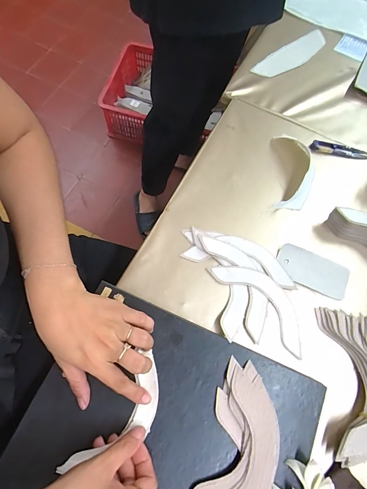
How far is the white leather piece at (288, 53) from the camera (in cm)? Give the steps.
Edge pixels: (253, 73), (324, 36)
Real size ≈ 16.3 cm
Apparent size = sqrt((324 - 253)^2 + (73 - 36)^2) = 80 px
Focal length ≈ 280 px
Distance from the camera = focal length * real size / apparent size = 280 * 16.3 / 80 = 57.0 cm
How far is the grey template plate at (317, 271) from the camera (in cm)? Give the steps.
Edge pixels: (276, 256), (346, 286)
Real size ≈ 10.9 cm
Apparent size = sqrt((346 - 276)^2 + (286 - 256)^2) = 76 px
Distance from the camera = focal length * real size / apparent size = 280 * 10.9 / 76 = 40.2 cm
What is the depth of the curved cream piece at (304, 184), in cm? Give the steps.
Edge pixels: (291, 137), (292, 210)
Real size ≈ 11.8 cm
Apparent size = sqrt((292 - 291)^2 + (210 - 137)^2) = 73 px
Distance from the camera = focal length * real size / apparent size = 280 * 11.8 / 73 = 45.3 cm
